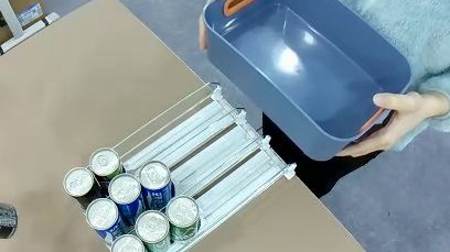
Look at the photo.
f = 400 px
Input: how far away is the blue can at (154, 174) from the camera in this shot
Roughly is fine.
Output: 63 centimetres
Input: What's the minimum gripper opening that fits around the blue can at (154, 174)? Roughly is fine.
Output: 5 centimetres
